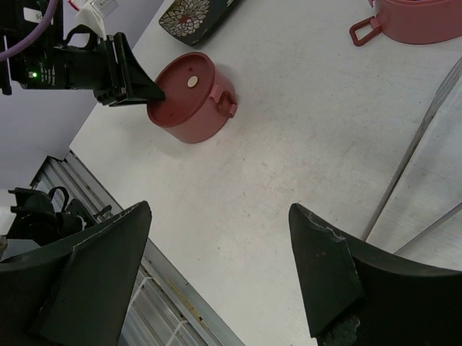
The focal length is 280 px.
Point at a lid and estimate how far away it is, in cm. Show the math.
Position in the image: (186, 81)
Opposite edges: (151, 119), (210, 60)
Size in the image = √((210 − 151)² + (119 − 60)²) = 83 px
Actual size ≈ 14.5 cm
Depth = focal length × actual size ÷ size in the image = 280 × 14.5 ÷ 83 = 48.9 cm
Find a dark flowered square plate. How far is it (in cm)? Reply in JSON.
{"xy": [190, 21], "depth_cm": 64.4}
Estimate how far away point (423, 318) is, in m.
0.05
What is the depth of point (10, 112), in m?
0.68
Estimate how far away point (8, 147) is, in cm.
70.7
